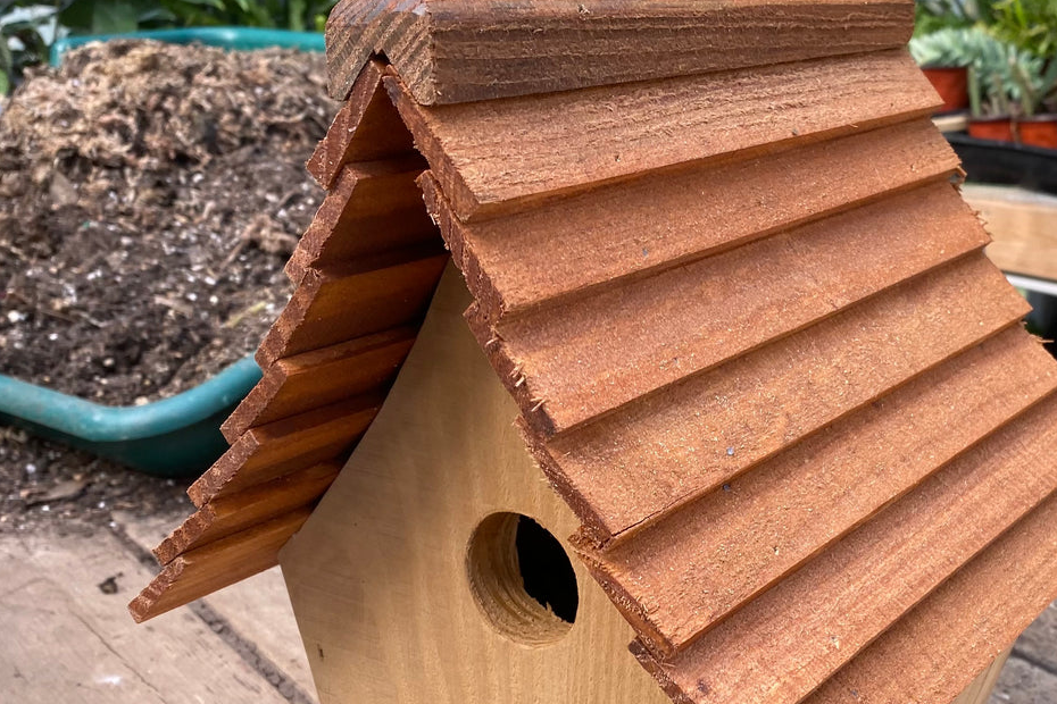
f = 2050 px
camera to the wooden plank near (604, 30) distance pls 47.8 cm
